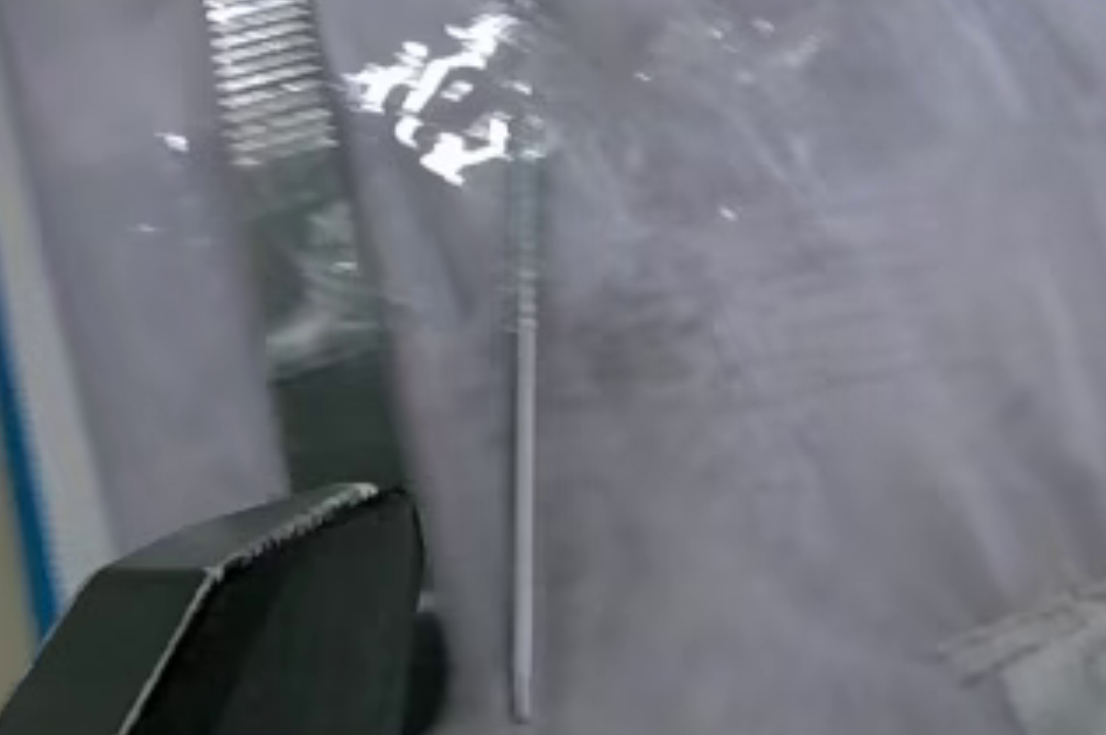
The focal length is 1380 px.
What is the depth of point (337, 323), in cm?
12.9
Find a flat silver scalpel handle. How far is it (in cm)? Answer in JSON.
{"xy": [278, 131], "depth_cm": 13.9}
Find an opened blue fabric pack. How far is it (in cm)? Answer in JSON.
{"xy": [929, 309], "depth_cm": 13.0}
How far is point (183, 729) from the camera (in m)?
0.064
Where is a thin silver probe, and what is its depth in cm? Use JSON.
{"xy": [526, 271], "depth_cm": 13.2}
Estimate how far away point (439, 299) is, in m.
0.131
